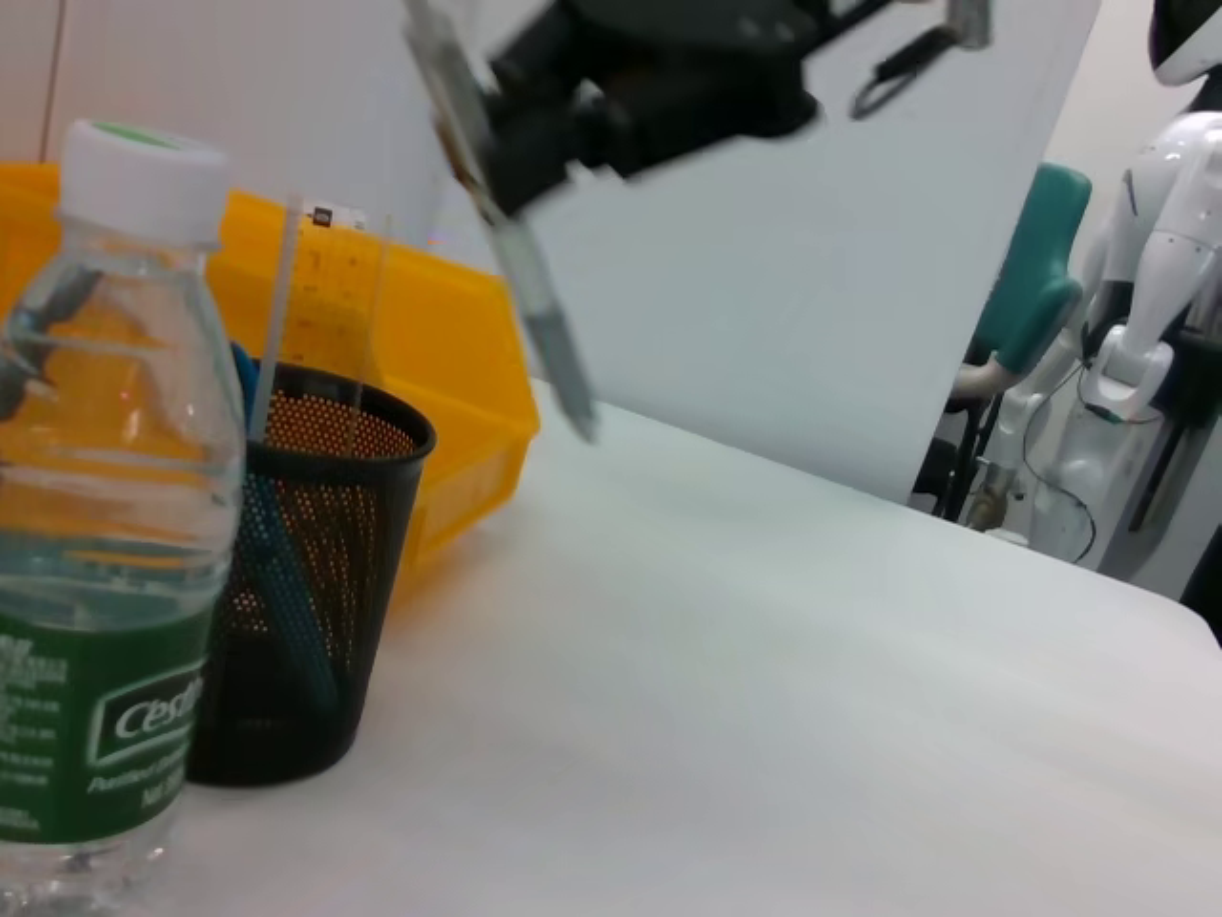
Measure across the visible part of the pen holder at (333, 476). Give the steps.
Physical size ≈ 12.6 cm
Edges: (249, 786), (358, 384)
Apparent size = √((358 − 249)² + (786 − 384)²) = 417 px
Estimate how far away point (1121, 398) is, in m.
1.761
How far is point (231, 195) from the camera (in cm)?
54.2
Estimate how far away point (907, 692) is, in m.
0.521
